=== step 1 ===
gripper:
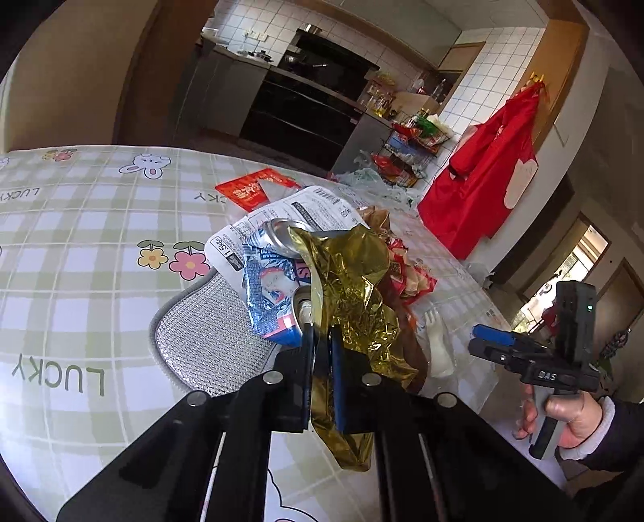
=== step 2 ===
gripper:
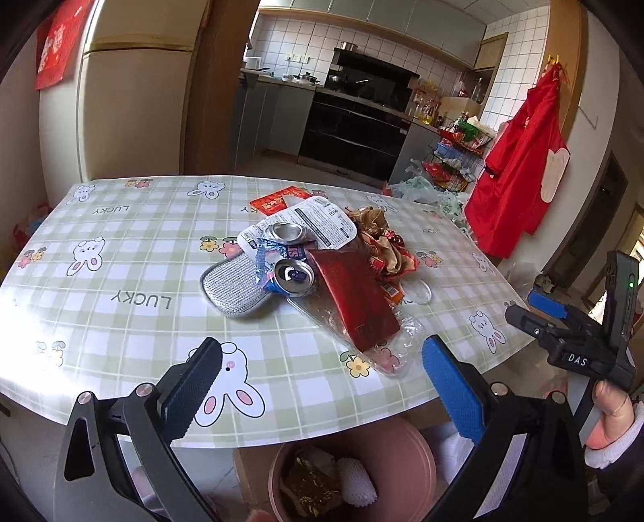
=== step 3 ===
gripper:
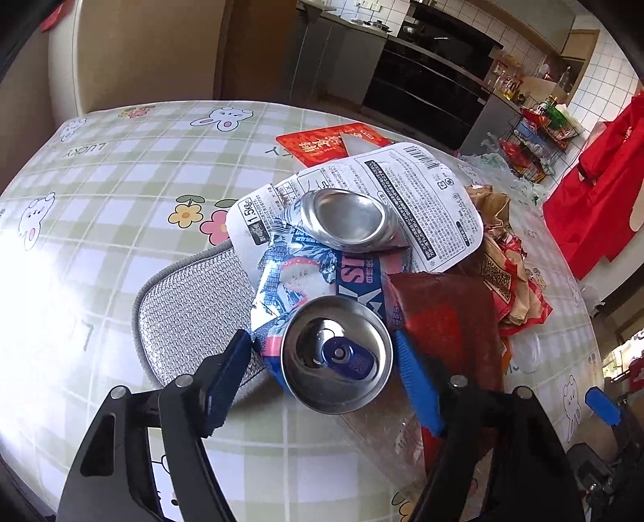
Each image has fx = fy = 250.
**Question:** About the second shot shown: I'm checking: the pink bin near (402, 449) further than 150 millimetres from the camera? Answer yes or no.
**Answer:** yes

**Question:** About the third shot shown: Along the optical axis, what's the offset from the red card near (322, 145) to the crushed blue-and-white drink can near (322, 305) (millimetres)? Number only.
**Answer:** -101

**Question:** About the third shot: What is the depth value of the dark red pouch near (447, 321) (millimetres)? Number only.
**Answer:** 121

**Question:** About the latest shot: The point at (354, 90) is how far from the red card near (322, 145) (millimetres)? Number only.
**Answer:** 2013

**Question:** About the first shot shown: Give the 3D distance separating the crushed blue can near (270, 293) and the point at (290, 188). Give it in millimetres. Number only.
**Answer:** 195

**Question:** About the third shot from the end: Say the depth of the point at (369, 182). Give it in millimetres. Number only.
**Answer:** 1512

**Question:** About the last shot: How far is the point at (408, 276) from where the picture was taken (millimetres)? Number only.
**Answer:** 131

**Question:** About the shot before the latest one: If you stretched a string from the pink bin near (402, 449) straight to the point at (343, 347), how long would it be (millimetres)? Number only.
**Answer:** 251

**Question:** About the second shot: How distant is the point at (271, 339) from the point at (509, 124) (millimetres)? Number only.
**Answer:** 1269

